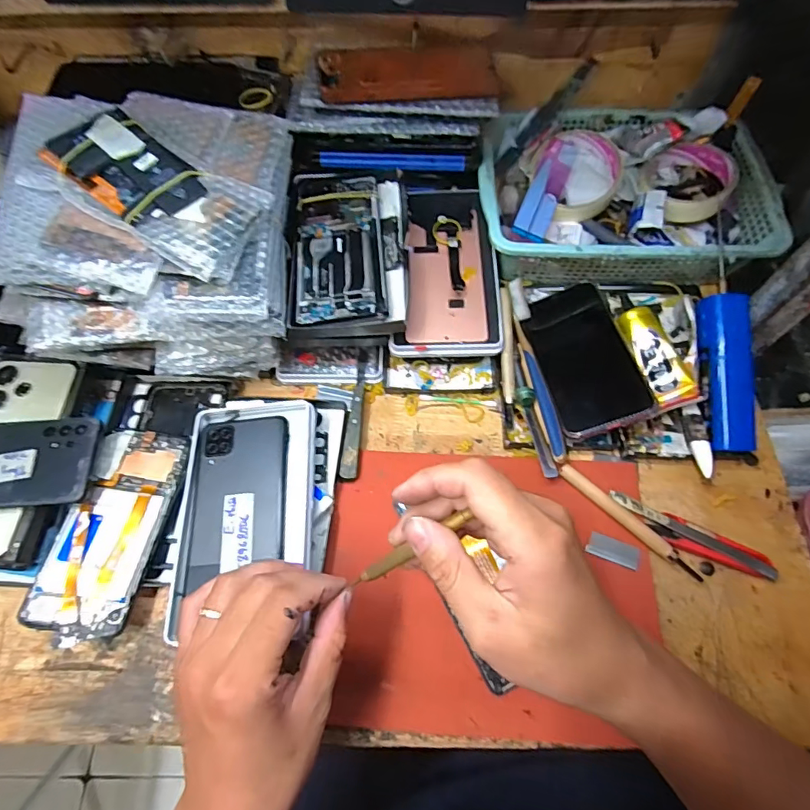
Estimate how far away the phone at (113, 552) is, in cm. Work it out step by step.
Edges: (163, 435), (59, 647)
True size parallel to the image plane ≈ 18.9 cm
Apparent size = √((163 - 59)² + (647 - 435)²) = 236 px
Focal length ≈ 480 px
Depth = focal length · true size / apparent size = 480 · 18.9 / 236 = 38.4 cm
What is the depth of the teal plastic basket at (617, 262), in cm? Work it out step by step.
Edges: (480, 195), (781, 195)
True size parallel to the image plane ≈ 30.3 cm
Apparent size = 781 - 480 = 301 px
Depth = focal length · true size / apparent size = 480 · 30.3 / 301 = 48.3 cm
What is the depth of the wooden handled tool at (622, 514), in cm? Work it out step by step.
Edges: (559, 465), (702, 581)
True size parallel to the image plane ≈ 14.7 cm
Apparent size = √((702 - 559)² + (581 - 465)²) = 184 px
Depth = focal length · true size / apparent size = 480 · 14.7 / 184 = 38.3 cm
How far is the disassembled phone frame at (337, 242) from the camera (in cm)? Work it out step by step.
Edges: (338, 175), (337, 323)
True size parallel to the image plane ≈ 13.2 cm
Apparent size = √((338 - 337)² + (323 - 175)²) = 148 px
Depth = focal length · true size / apparent size = 480 · 13.2 / 148 = 42.8 cm
